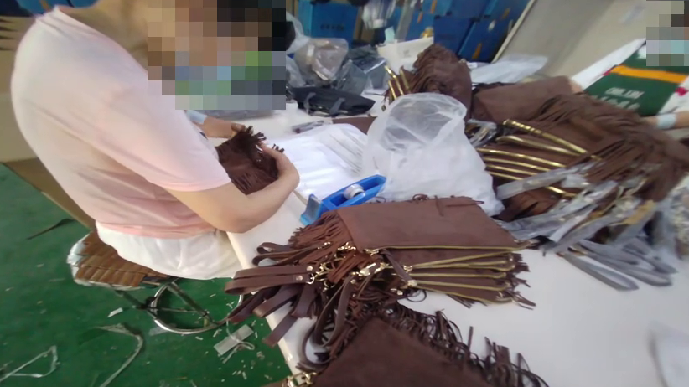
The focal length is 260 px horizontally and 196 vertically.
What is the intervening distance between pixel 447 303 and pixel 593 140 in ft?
1.63

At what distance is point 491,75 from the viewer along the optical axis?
126.3 cm

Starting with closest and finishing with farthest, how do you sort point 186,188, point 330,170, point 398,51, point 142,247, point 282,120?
1. point 186,188
2. point 142,247
3. point 330,170
4. point 282,120
5. point 398,51

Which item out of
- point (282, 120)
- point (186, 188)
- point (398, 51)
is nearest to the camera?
point (186, 188)

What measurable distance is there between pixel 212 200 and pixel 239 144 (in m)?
0.39

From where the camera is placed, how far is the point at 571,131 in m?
0.64

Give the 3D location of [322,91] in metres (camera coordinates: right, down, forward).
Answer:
(-0.114, -0.620, 1.379)

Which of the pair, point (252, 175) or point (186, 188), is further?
point (252, 175)

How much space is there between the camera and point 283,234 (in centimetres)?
54.1

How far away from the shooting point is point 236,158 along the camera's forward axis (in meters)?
0.70

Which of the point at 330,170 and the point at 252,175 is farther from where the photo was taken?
the point at 330,170

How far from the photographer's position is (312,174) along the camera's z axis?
75.5 cm

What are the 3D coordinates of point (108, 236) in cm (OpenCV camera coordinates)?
(-48.4, 11.3, 48.5)

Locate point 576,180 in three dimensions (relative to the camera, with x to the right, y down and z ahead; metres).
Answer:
(0.447, -0.027, 0.567)

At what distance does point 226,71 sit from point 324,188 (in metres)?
0.51

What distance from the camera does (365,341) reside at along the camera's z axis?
34.9 cm

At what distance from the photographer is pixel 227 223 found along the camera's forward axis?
0.42m

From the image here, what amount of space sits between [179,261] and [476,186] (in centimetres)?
70.7

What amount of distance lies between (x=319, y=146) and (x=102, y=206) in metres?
0.60

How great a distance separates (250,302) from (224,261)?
0.873 feet

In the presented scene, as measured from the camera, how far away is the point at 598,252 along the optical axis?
639 millimetres

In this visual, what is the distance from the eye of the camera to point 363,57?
5.056ft

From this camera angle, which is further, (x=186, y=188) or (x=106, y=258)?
(x=106, y=258)
